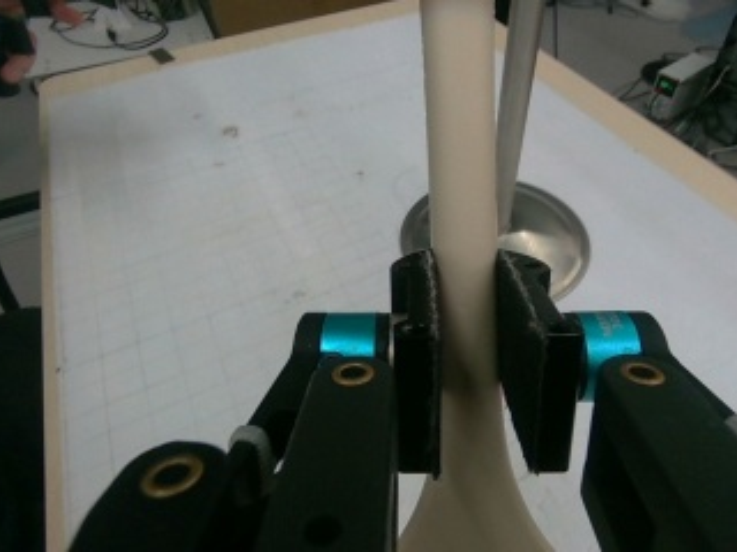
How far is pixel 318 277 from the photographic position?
14.91 inches

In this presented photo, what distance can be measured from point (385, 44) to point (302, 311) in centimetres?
42.8

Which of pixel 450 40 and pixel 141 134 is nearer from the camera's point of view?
pixel 450 40

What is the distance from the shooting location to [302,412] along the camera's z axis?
0.06 meters

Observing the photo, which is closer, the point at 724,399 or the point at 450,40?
the point at 450,40

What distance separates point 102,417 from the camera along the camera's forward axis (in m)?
0.32

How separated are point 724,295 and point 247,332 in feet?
1.10

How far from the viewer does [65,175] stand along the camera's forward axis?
1.626 feet

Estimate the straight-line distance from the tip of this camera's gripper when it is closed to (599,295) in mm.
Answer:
275

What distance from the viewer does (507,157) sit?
32.2cm

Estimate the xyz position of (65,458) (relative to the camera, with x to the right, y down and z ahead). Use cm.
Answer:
(-17.4, 10.6, 30.6)

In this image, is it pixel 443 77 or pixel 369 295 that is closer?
pixel 443 77

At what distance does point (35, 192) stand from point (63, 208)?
48.60 inches

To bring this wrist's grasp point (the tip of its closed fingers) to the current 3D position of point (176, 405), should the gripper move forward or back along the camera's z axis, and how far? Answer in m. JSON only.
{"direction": "forward", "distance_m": 0.209}

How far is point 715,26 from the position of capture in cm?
200.7

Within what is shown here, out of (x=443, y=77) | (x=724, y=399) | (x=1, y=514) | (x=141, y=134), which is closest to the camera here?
(x=443, y=77)

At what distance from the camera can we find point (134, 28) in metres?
2.09

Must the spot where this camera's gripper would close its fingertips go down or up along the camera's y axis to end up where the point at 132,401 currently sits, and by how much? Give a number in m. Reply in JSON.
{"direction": "down", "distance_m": 0.072}

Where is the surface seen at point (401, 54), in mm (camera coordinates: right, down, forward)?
(42, -274, 613)

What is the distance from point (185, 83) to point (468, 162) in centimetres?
59.1

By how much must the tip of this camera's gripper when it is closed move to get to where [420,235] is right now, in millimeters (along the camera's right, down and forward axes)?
(22, -38, 282)

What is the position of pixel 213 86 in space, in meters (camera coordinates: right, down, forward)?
(-0.176, -0.218, 0.590)

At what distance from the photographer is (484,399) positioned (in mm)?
100

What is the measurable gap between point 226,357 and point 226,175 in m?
0.20

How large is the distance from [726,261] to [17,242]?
1585mm

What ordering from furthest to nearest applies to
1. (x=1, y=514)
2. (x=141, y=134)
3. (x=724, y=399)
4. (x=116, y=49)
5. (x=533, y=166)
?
(x=116, y=49)
(x=141, y=134)
(x=533, y=166)
(x=1, y=514)
(x=724, y=399)

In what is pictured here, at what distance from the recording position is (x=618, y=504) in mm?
61
